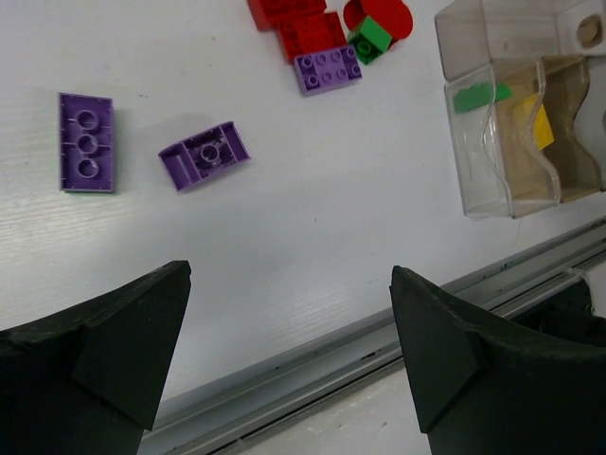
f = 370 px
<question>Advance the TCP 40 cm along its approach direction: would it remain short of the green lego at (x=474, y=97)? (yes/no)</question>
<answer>no</answer>
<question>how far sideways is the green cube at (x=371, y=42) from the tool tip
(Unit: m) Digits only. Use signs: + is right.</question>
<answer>0.067</answer>
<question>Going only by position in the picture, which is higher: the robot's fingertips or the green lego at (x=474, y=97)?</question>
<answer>the green lego at (x=474, y=97)</answer>
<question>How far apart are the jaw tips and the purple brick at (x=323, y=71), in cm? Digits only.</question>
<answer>24.3</answer>
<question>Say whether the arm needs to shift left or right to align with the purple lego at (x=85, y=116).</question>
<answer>left</answer>
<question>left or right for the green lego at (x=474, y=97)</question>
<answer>right</answer>
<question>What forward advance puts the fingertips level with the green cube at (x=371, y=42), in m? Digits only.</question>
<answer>0.267</answer>
